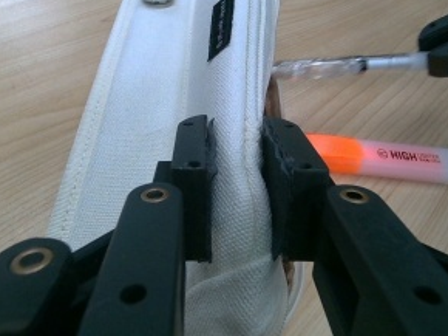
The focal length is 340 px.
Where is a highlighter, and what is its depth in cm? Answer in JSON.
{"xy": [352, 155], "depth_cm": 21.3}
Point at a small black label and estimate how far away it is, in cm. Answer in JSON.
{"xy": [223, 8], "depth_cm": 16.8}
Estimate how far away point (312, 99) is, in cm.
25.3
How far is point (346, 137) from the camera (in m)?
0.240
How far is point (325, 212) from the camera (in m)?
0.078
